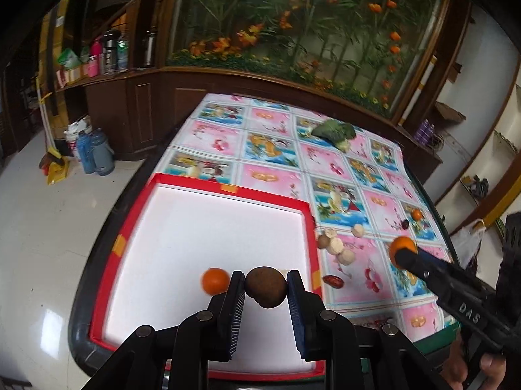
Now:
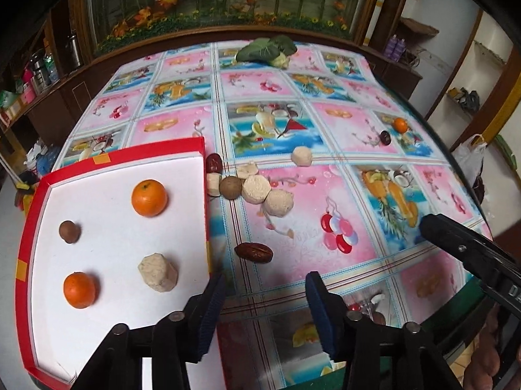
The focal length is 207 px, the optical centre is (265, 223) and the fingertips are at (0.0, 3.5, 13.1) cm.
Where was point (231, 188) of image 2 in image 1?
[324, 242]
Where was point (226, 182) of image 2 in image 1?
[322, 238]
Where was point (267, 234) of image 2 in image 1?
[339, 273]
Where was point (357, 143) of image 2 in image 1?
[388, 226]
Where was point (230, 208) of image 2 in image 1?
[319, 253]
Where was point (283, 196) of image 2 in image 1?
[351, 254]
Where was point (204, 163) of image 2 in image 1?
[310, 222]
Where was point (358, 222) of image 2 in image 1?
[383, 277]
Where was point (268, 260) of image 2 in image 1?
[340, 287]
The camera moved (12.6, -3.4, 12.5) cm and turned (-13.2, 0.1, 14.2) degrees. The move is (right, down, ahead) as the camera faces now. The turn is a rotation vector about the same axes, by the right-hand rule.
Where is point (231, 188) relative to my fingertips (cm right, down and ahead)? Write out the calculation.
In image 1: (324, 242)
Lens distortion: small
Corrected for the turn = (324, 242) rotated by (13.2, -0.1, -14.2) degrees = (321, 179)
Parallax in x = 321 - 231 = 90 px
Pixels from centre = 321 - 265 = 56 px
Depth = (focal length · move right - pixels from centre · move ahead) / parallax = (207 · 12.6 - 56 · 12.5) / 90 = (2608.2 - 700) / 90 = 1908.2 / 90 = 21.2 cm
Right of the camera = (x - centre x) · depth / focal length = (231 - 265) · 21.2 / 207 = -3.5 cm
Down from the camera = (y - centre y) · depth / focal length = (188 - 223) · 21.2 / 207 = -3.6 cm
Offset = (right, down, depth) - fingertips = (-3.5, -3.6, 21.2) - (0.0, 3.5, 13.1) = (-3.5, -7.1, 8.1) cm
Between the fingers? no
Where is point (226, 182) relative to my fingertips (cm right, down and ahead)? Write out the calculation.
In image 1: (322, 238)
Lens distortion: small
Corrected for the turn = (322, 238) rotated by (13.2, -0.1, -14.2) degrees = (319, 176)
Parallax in x = 319 - 226 = 93 px
Pixels from centre = 319 - 265 = 54 px
Depth = (focal length · move right - pixels from centre · move ahead) / parallax = (207 · 12.6 - 54 · 12.5) / 93 = (2608.2 - 675) / 93 = 1933.2 / 93 = 20.8 cm
Right of the camera ≈ -4.0 cm
Down from the camera ≈ -4.3 cm
Offset = (right, down, depth) - fingertips = (-4.0, -4.3, 20.8) - (0.0, 3.5, 13.1) = (-4.0, -7.8, 7.7) cm
Between the fingers? no
